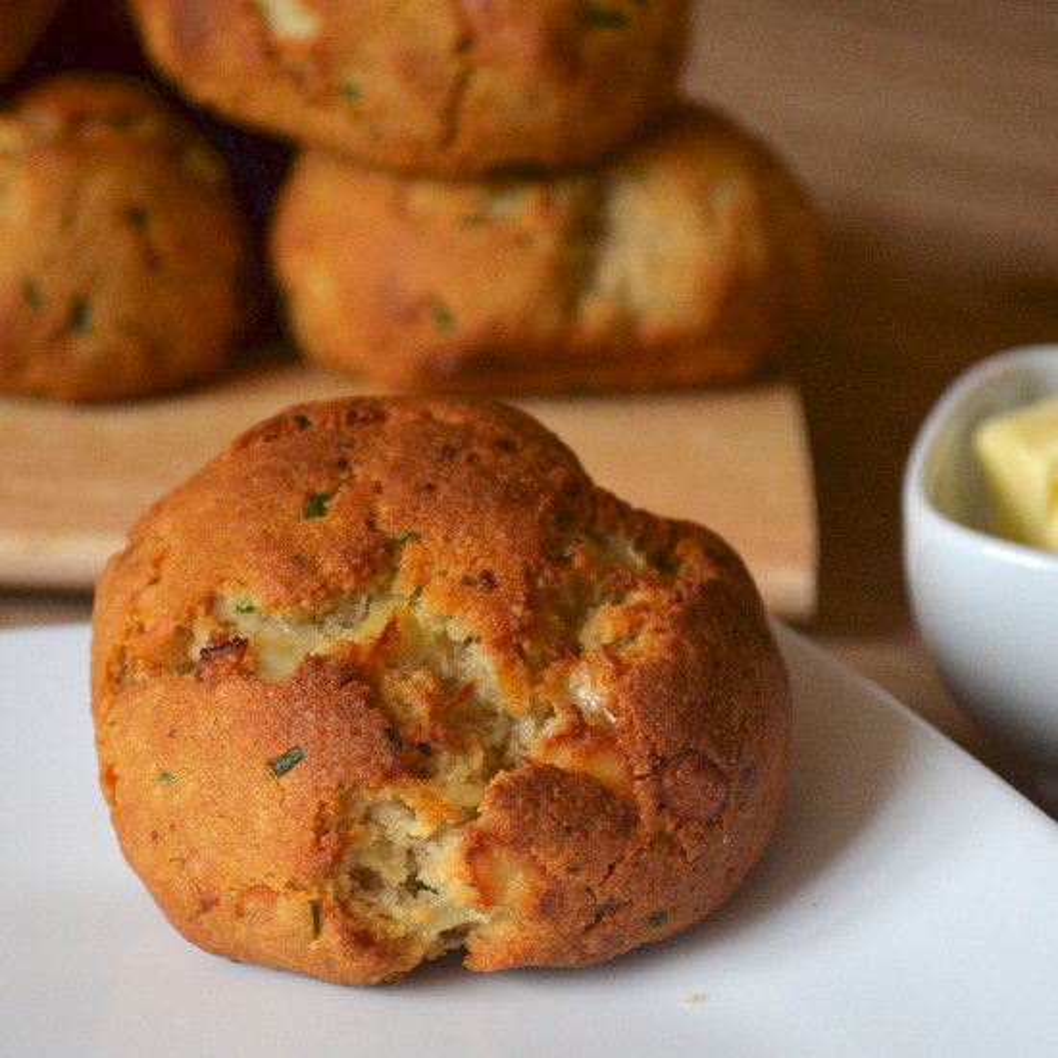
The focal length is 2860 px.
(1) Exceeds 200 millimeters in width: the golden brown biscuit at pixel 428,699? Return a boolean.
Solution: False
(2) Where along the depth axis is the golden brown biscuit at pixel 428,699, counting from the camera? Roughly is fine.
Solution: It's roughly 310 millimeters from the lens.
